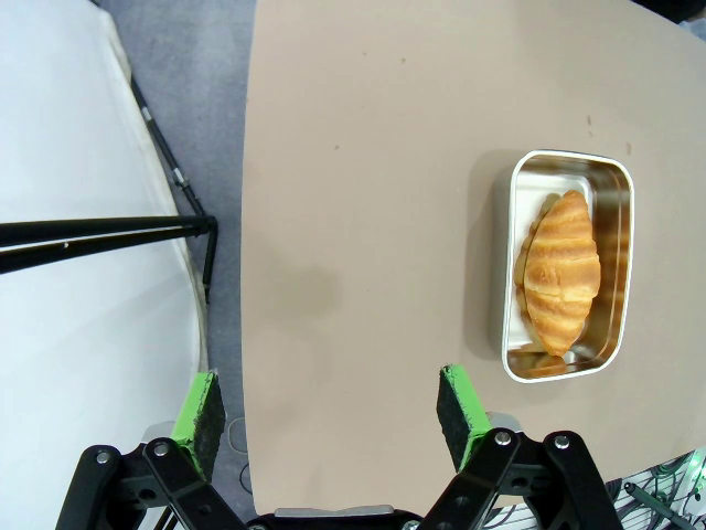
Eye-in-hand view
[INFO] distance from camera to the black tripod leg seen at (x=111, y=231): 48.1 cm
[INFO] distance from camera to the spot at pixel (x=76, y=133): 77.7 cm
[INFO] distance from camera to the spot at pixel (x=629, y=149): 32.2 cm
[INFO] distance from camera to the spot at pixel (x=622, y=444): 37.7 cm
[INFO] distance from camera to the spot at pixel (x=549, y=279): 29.8 cm
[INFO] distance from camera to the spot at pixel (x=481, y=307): 34.4 cm
